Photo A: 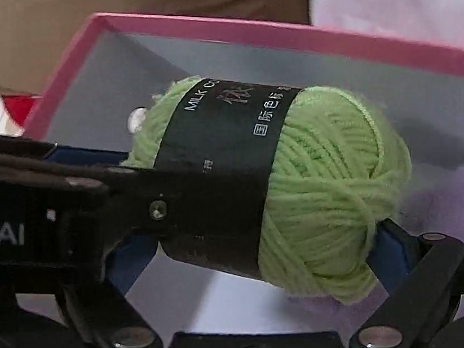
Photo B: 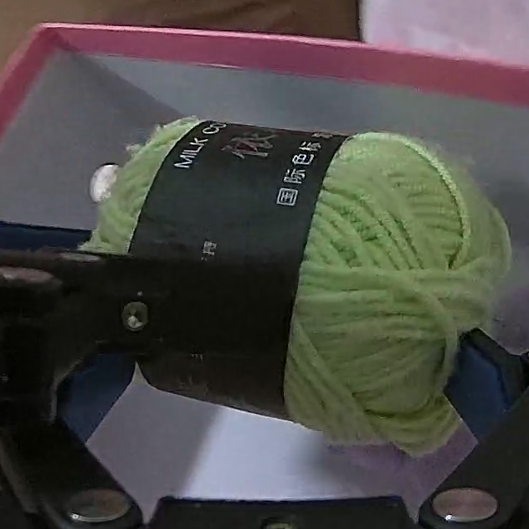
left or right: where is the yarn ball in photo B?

Right

